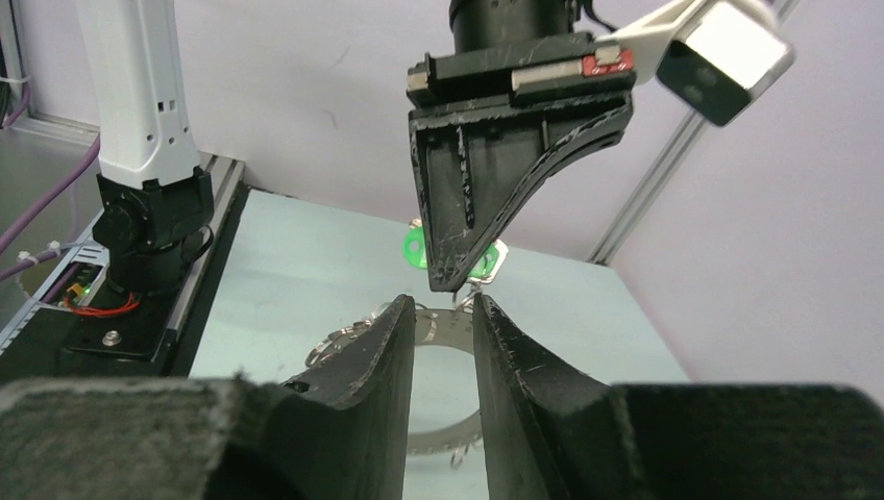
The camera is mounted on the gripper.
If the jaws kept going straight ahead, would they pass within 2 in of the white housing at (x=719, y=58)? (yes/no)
no
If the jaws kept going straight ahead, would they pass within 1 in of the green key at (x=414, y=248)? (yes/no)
no
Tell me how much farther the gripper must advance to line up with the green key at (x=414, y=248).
approximately 2.5 in
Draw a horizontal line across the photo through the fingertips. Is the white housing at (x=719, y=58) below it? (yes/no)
no
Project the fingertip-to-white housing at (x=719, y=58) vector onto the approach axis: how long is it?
approximately 3.6 in
